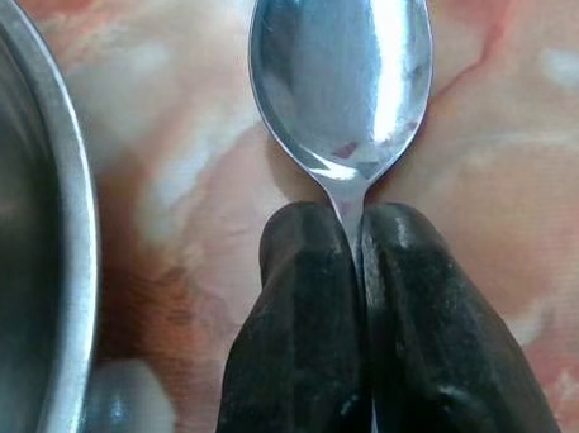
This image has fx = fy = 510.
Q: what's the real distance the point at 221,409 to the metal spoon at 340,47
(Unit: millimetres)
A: 87
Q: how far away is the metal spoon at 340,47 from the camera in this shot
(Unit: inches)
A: 4.7
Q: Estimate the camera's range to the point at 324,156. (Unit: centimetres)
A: 11.5
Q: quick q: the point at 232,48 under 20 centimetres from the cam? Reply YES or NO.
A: YES.
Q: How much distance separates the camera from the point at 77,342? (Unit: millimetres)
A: 75
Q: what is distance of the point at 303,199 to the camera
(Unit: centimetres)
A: 11.3
